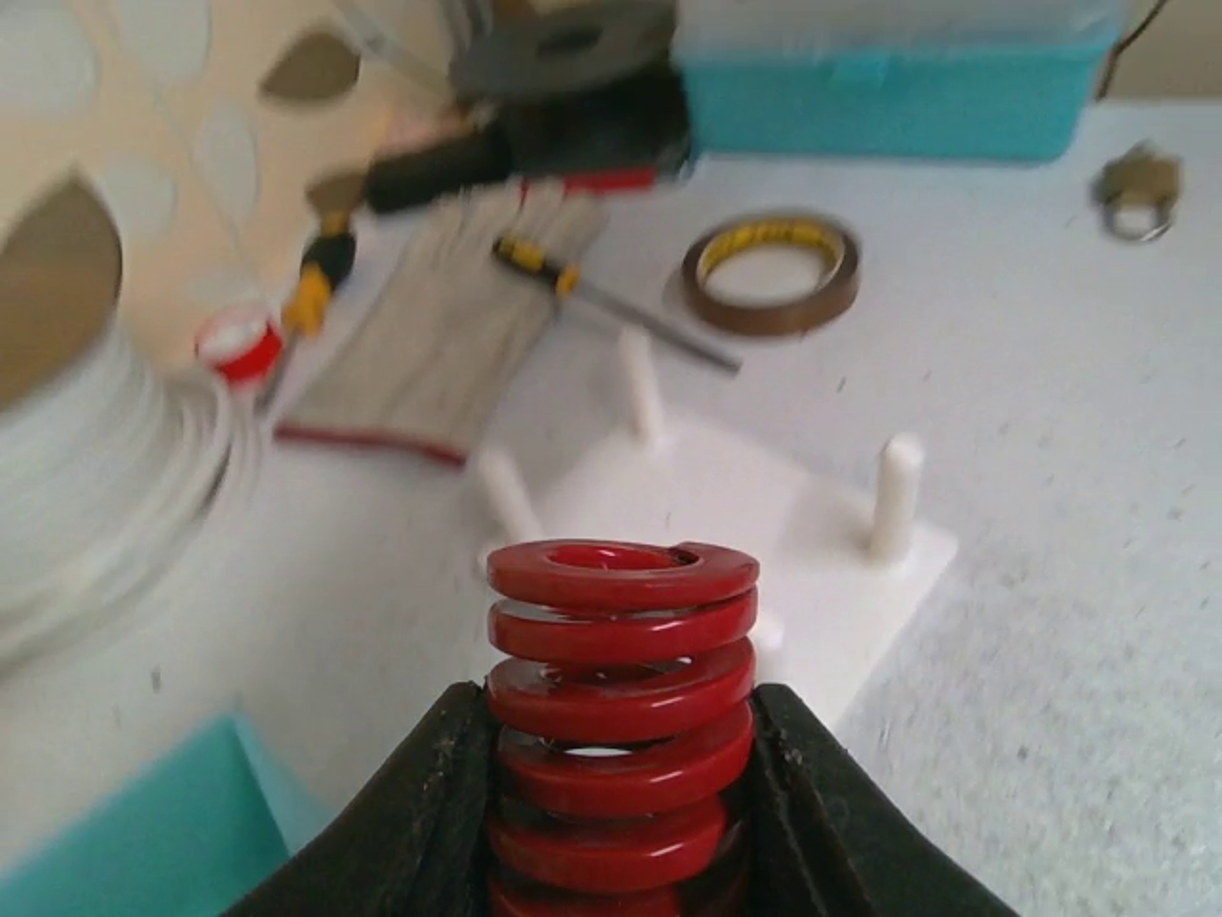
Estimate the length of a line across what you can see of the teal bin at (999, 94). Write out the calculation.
Physical size ≈ 24.8 cm
Opposite edges: (683, 78), (1094, 86)
Apparent size = √((1094 − 683)² + (86 − 78)²) = 411 px
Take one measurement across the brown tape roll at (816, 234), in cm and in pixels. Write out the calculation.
Physical size ≈ 9.9 cm
Opposite edges: (682, 274), (858, 274)
Apparent size = 858 − 682 = 176 px
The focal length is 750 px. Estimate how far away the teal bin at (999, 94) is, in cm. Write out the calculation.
Depth = focal length × physical size / apparent size = 750 × 24.8 / 411 = 45.3 cm
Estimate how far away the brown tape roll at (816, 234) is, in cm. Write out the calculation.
Depth = focal length × physical size / apparent size = 750 × 9.9 / 176 = 42.2 cm
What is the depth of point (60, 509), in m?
0.323
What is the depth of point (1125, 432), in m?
0.317
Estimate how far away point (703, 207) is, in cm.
50.9
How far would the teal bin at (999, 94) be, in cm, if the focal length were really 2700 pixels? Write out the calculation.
Depth = focal length × physical size / apparent size = 2700 × 24.8 / 411 = 162.9 cm
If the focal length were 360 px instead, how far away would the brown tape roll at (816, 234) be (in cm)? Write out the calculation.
Depth = focal length × physical size / apparent size = 360 × 9.9 / 176 = 20.2 cm
